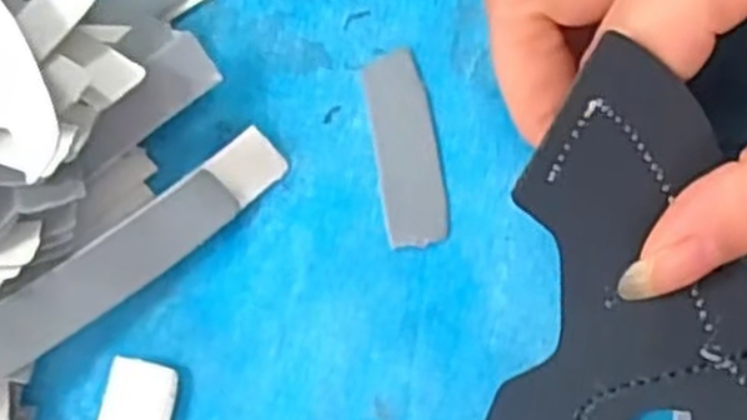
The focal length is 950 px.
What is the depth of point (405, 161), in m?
0.212
